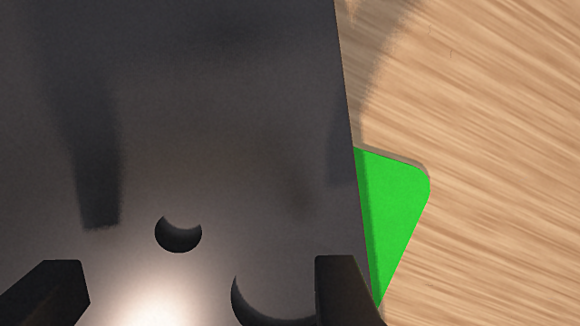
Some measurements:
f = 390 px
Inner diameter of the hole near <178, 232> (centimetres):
1.4
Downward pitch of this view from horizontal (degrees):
71
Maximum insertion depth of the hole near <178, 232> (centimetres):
0.6
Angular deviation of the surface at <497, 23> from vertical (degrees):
90
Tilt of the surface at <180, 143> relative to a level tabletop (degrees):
0
